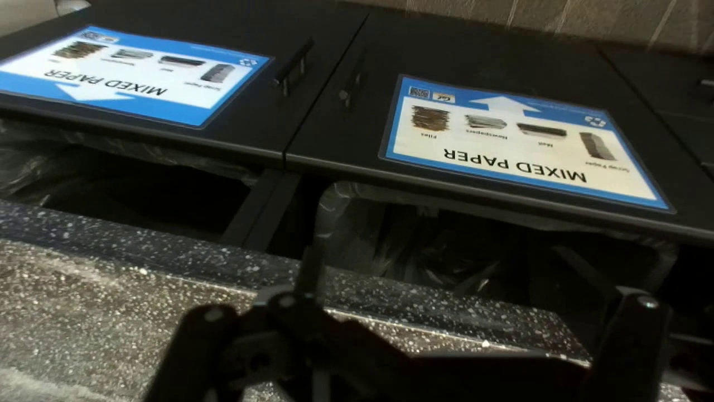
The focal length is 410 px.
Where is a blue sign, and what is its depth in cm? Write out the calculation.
Pixel: (157, 79)
Edges: (19, 54), (236, 92)
Span in pixels = √((236 − 19)² + (92 − 54)²) = 220 px
True span ≈ 26.8 cm
Distance from the camera = focal length × true span / span in pixels = 410 × 26.8 / 220 = 49.9 cm
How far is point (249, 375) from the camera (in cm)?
11.2
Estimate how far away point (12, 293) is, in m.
0.298
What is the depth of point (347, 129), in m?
0.442
